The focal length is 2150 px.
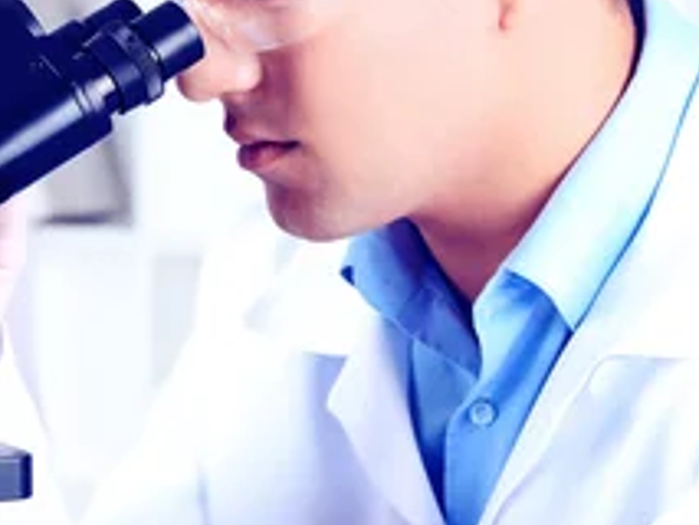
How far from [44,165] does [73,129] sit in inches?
1.0

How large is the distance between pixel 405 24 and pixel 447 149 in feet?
0.32

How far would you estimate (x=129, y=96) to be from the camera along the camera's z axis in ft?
4.02

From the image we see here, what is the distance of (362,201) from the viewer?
4.89 feet

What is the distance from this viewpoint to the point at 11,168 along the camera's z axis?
116cm

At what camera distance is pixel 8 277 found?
141 cm

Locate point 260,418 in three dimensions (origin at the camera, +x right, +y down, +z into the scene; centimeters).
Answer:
(-7, 12, 172)

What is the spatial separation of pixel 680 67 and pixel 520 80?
13cm

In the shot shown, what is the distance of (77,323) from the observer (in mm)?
3580

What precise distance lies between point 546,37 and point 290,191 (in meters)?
0.23

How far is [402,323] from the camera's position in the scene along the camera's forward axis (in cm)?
166

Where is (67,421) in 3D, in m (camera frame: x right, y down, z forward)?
(-0.47, 0.27, 3.60)

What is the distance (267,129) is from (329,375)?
287 mm

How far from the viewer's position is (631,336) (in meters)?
1.42

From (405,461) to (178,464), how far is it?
0.73 ft

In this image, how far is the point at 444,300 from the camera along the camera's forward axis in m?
1.66

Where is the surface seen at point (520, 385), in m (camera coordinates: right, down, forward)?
(0.12, 0.09, 1.58)

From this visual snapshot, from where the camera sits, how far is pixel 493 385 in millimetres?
1582
